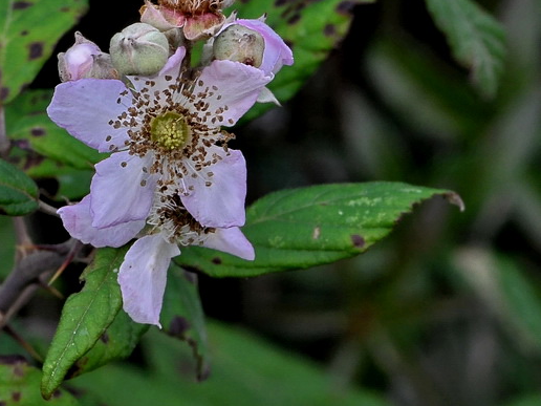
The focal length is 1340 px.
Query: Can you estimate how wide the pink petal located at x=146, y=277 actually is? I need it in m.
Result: 0.006
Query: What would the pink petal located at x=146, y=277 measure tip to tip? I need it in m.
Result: 0.012
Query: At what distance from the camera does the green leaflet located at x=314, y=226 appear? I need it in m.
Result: 0.186
